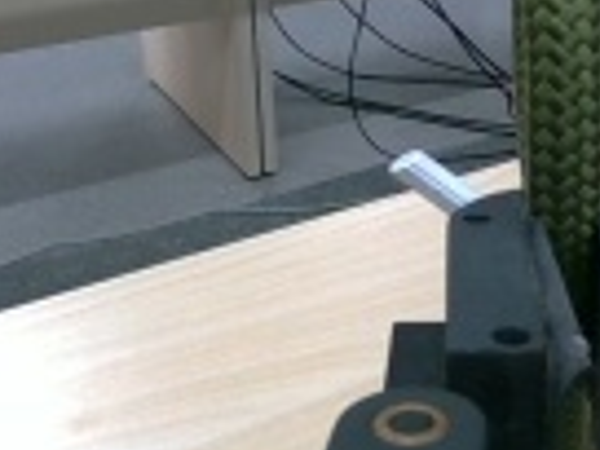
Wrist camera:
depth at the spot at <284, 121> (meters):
2.124
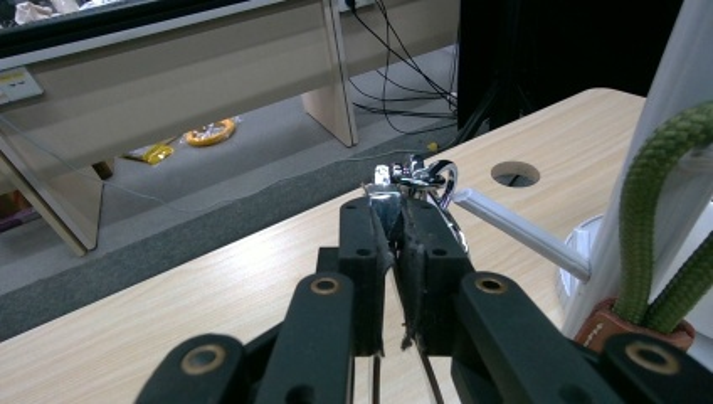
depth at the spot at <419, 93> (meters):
2.145
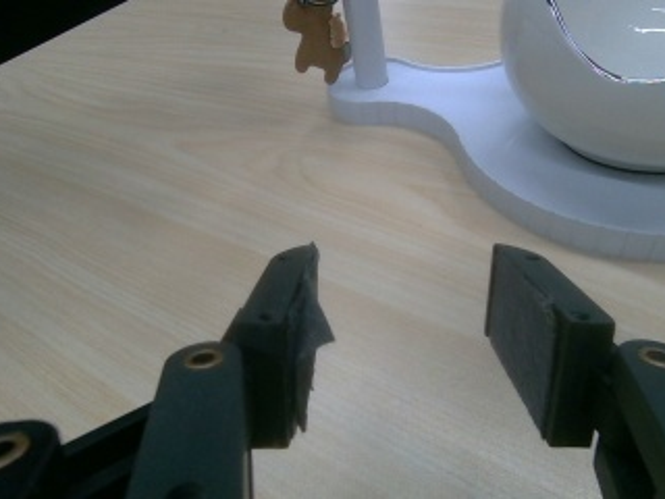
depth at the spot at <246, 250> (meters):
0.224
